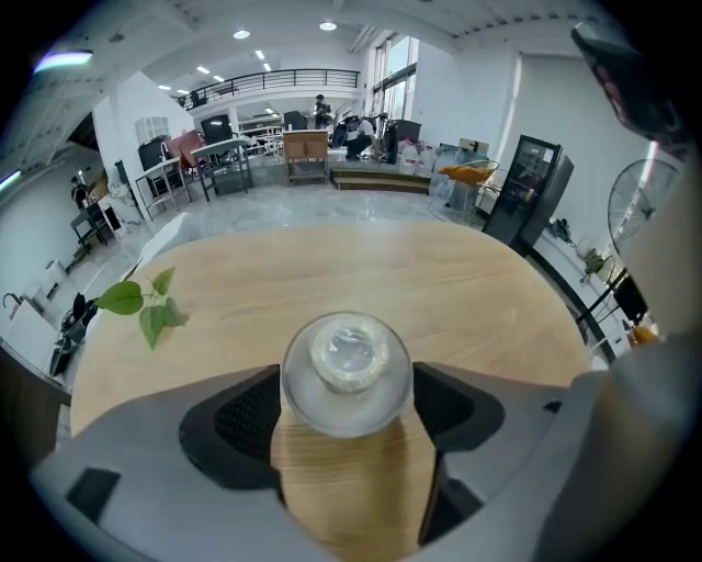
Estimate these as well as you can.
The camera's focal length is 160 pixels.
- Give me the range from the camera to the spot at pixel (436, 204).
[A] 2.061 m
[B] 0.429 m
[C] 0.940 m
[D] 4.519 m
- A
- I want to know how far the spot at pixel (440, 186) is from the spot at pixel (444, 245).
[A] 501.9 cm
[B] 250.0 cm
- B
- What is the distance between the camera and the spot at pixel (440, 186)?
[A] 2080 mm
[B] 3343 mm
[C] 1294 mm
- A
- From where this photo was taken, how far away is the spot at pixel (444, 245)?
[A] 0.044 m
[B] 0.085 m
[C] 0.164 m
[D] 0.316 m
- D
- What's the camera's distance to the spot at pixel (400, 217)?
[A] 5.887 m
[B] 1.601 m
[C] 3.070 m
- B
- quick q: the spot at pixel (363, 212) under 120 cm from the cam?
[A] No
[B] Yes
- A
